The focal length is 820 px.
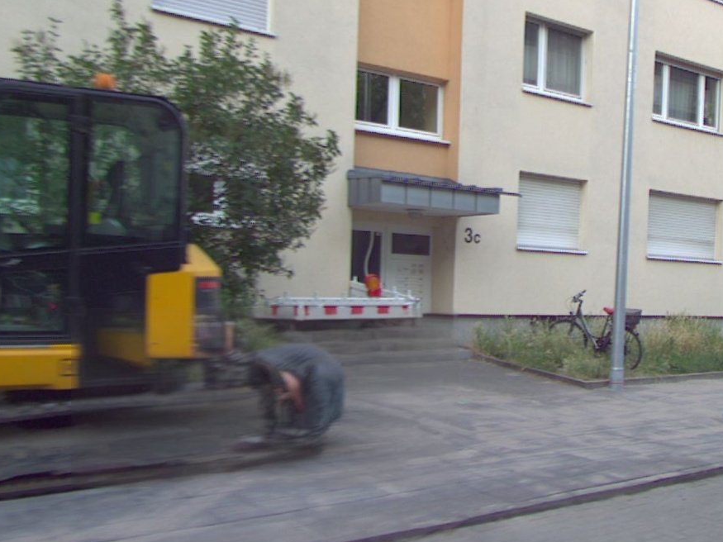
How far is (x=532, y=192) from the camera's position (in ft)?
49.3

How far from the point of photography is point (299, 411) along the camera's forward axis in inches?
273

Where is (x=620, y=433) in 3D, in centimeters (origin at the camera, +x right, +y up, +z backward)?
(259, -156, -785)

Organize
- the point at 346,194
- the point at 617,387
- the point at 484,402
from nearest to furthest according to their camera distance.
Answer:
the point at 484,402 < the point at 617,387 < the point at 346,194

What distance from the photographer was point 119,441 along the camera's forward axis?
5.84m

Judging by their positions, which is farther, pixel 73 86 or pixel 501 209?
pixel 501 209

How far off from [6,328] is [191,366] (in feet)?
3.86

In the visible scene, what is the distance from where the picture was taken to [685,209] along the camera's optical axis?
1709cm

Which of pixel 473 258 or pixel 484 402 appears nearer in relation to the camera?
pixel 484 402

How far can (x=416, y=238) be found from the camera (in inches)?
596

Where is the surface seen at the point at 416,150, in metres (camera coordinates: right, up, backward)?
(0.97, 1.95, -14.02)

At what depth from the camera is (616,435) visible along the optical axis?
7.79 metres

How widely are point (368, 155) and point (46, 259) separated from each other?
841 centimetres

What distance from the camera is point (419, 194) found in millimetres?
12333

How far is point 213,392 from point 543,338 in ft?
25.7

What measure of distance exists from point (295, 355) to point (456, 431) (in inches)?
86.9

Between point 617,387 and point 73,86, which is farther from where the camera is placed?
point 617,387

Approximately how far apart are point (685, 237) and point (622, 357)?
6.96 m

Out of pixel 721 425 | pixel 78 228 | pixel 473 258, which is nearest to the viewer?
pixel 78 228

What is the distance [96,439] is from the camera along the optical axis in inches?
226

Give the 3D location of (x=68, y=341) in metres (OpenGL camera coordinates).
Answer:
(-1.91, -0.45, -5.70)

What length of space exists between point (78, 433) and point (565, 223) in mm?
11464

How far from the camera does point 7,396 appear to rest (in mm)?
5881
